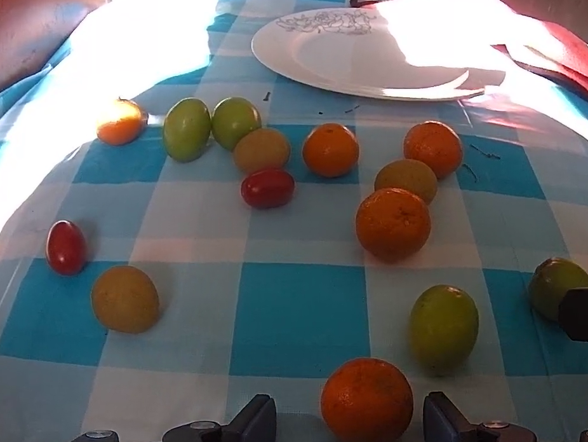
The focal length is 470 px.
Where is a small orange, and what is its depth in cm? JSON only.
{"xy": [432, 142], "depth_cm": 24.4}
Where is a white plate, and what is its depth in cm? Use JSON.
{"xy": [360, 53], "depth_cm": 35.6}
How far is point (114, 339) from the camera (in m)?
0.180
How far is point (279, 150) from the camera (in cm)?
23.8
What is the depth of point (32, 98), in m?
0.303
